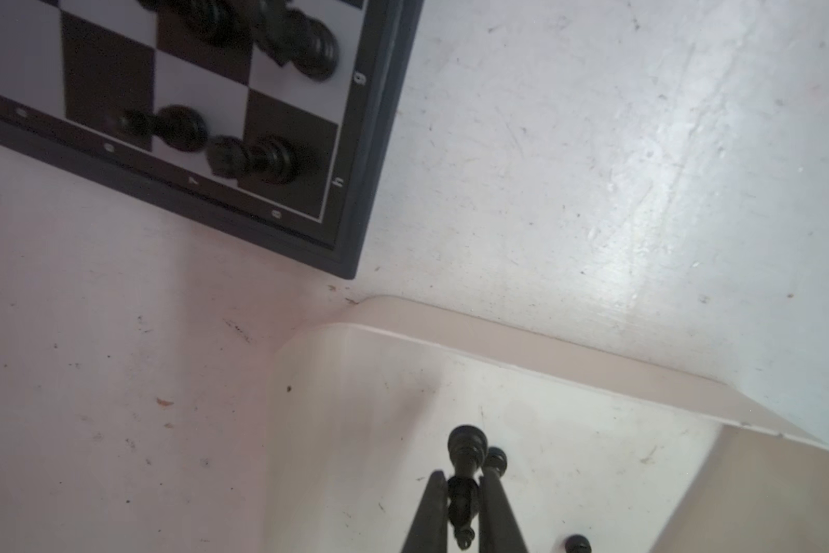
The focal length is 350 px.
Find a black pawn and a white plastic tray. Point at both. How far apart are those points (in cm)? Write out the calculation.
Black pawn: at (268, 159), depth ≈ 9.8 cm
White plastic tray: at (718, 510), depth ≈ 14.6 cm
Gap in the image plane ≈ 20.1 cm
Depth gap = 14.6 - 9.8 = 4.8 cm
Total distance = √(gap in the image plane² + depth gap²) = √(20.1² + 4.8²) = 20.7 cm
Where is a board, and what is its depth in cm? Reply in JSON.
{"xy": [67, 57], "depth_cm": 10.1}
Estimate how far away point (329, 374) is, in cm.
14.4
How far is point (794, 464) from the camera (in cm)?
12.0
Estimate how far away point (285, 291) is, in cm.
14.1
